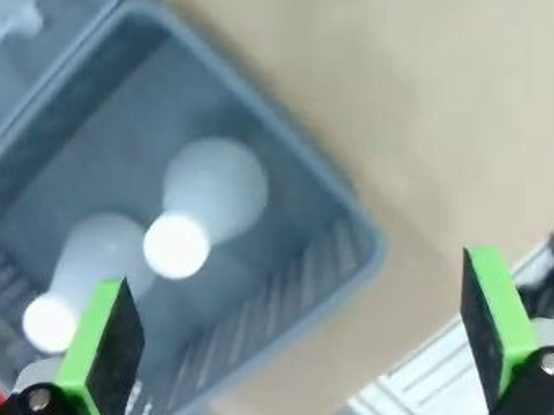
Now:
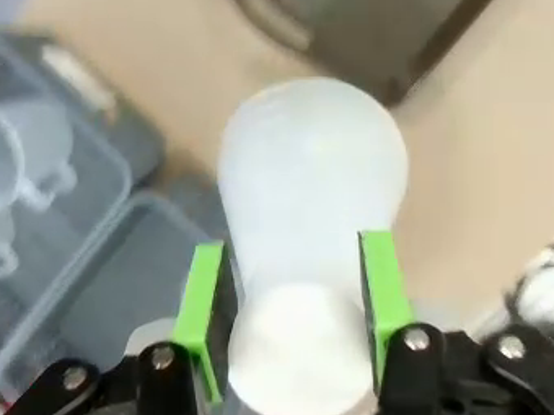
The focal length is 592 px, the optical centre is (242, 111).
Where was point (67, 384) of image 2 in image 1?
on the gripper
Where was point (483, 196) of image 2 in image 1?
[553, 81]
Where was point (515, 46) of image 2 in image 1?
out of view
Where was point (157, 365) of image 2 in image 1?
on the gripper
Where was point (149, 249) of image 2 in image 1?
[125, 126]
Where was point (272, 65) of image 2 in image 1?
out of view
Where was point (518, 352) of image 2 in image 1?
on the gripper
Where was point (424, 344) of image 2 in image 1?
on the gripper
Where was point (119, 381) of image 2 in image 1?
on the gripper
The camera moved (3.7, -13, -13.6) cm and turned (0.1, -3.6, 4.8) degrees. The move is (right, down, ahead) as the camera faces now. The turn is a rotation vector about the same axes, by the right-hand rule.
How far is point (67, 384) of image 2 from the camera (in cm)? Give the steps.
Same point in image 1: it moves with the camera, so can't triangulate
Depth by eye: about 10.1 cm
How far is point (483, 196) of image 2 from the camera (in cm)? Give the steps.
Same point in image 1: (553, 81)
Lens distortion: too large to triangulate
Depth by eye: about 55.5 cm
